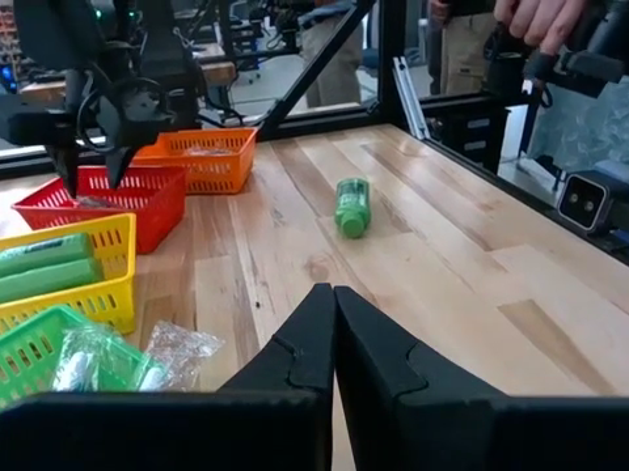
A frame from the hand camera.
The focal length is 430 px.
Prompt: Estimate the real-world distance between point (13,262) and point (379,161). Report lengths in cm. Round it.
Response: ~53 cm

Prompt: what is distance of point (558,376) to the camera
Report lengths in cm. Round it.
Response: 30 cm.

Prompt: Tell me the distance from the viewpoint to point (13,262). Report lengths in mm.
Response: The depth is 391 mm.

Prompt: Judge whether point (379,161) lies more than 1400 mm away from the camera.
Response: Nope.

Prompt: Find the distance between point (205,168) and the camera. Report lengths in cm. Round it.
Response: Its depth is about 62 cm.

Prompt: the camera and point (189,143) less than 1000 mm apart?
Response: Yep.

